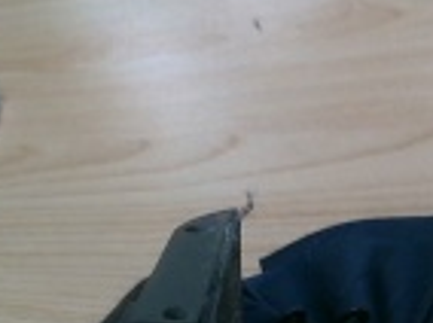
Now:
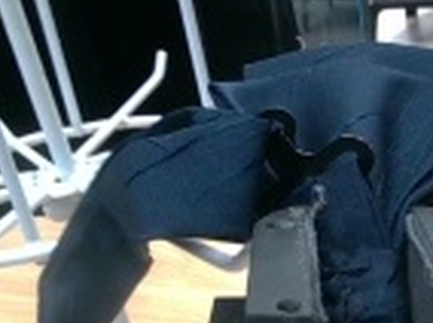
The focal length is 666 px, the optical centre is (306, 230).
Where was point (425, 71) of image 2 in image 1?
moved
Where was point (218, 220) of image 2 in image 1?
moved
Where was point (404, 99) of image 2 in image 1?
moved
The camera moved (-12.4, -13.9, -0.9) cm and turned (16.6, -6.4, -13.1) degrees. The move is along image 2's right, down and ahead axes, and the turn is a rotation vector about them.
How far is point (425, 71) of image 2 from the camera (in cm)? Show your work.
Same point in image 1: it moved, so can't triangulate
Depth ≈ 11.3 cm
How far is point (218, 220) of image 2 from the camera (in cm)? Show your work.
Same point in image 1: it moved, so can't triangulate
Depth ≈ 10.4 cm
